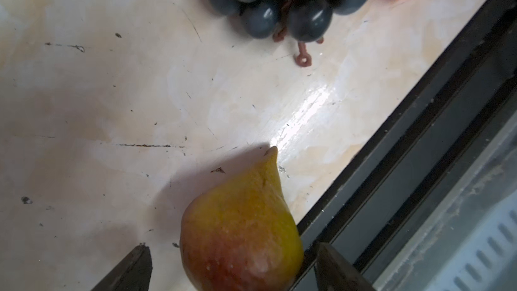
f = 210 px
1. distance gripper fingertips→the brown-green fig at (x=239, y=243)? No need to be exact.
3 centimeters
